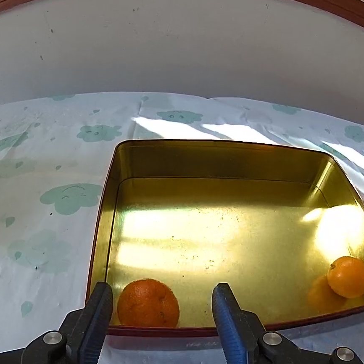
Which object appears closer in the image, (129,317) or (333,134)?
(129,317)

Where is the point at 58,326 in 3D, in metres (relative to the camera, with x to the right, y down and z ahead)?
(-0.091, 0.104, 0.152)

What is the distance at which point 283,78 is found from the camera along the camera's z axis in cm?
53.9

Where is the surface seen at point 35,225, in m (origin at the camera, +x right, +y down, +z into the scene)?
(-0.143, 0.038, 0.221)

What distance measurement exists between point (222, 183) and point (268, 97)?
395 mm

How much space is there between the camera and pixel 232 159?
268 mm

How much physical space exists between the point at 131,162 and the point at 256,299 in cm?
17.4

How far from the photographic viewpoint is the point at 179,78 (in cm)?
55.7

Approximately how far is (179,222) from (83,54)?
1.597ft

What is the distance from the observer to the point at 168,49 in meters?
0.513

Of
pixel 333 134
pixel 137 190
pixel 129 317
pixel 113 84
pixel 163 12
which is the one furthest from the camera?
pixel 113 84

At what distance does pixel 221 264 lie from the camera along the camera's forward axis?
0.674ft

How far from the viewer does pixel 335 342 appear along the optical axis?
0.153 m

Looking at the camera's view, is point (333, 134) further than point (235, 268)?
Yes

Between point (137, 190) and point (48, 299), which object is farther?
point (137, 190)

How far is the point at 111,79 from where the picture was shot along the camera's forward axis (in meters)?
0.558

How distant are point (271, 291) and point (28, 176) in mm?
290

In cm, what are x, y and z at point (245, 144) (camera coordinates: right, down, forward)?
(6.5, -3.9, 25.8)

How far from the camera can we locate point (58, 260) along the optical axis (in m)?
0.195

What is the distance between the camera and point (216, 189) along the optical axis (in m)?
0.272

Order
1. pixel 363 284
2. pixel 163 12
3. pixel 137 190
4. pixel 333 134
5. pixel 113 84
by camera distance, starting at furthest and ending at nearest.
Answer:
pixel 113 84
pixel 163 12
pixel 333 134
pixel 137 190
pixel 363 284

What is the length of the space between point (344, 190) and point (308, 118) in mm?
243

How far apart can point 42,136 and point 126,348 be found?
12.47 inches
